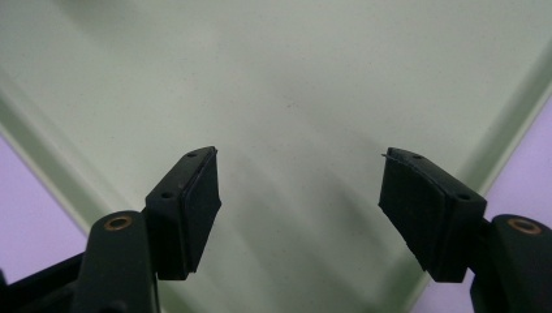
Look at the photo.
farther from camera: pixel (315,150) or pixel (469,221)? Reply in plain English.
Between pixel (315,150) and pixel (469,221), the more distant from the lens is pixel (315,150).
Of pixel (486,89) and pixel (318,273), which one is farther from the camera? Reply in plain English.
Of pixel (318,273) and pixel (486,89), the one farther from the camera is pixel (486,89).
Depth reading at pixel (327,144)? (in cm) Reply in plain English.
Pixel (327,144) is at a depth of 13.5 centimetres.
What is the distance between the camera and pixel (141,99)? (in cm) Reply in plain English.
From the lens, pixel (141,99) is about 14.7 centimetres away.
